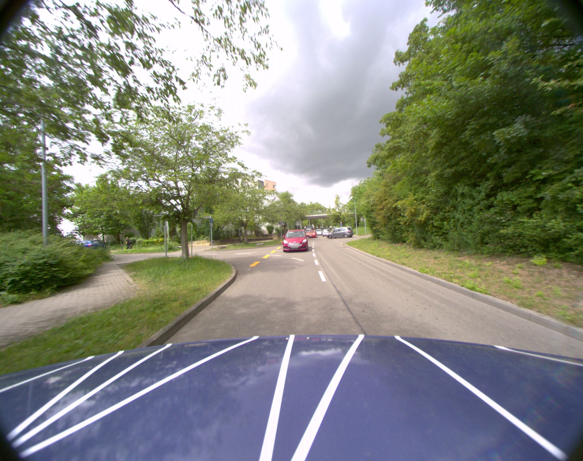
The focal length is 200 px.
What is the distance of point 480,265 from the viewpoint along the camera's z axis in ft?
19.9

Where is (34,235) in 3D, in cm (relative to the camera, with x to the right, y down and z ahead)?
(-878, 10, 697)

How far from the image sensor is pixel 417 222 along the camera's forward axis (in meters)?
9.06

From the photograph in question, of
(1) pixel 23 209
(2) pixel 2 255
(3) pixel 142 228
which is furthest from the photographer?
(3) pixel 142 228

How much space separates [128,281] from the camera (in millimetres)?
7518

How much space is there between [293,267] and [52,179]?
23.9ft

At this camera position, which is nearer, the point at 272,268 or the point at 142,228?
the point at 272,268

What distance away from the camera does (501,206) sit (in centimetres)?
576

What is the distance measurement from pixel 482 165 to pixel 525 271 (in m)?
3.32

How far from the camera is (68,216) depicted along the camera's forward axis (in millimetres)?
9543

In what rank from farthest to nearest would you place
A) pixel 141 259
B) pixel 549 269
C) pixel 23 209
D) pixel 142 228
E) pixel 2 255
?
pixel 142 228
pixel 141 259
pixel 23 209
pixel 2 255
pixel 549 269

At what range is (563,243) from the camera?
4.53m

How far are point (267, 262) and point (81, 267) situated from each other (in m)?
7.41

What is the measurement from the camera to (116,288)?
661 centimetres

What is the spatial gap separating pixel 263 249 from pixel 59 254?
46.3 ft

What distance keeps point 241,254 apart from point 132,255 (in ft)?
37.4

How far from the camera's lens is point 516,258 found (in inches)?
224

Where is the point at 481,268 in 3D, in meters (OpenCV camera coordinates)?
(5.28, 1.00, 5.72)

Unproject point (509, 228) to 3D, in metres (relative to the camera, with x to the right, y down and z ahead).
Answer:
(5.96, -0.11, 5.62)

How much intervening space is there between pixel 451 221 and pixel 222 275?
8.91 m

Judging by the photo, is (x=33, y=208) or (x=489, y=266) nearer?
(x=489, y=266)

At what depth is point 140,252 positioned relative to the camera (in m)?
20.2

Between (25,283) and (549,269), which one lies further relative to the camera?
(25,283)
